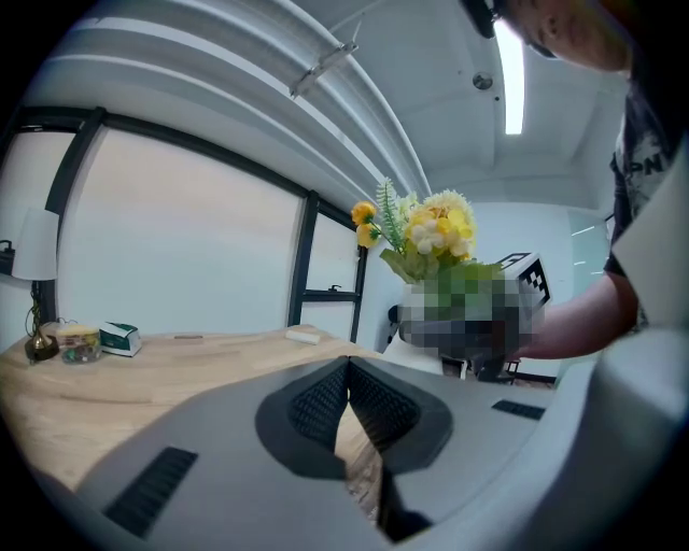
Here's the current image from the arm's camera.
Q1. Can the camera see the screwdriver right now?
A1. no

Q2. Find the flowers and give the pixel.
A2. column 425, row 232

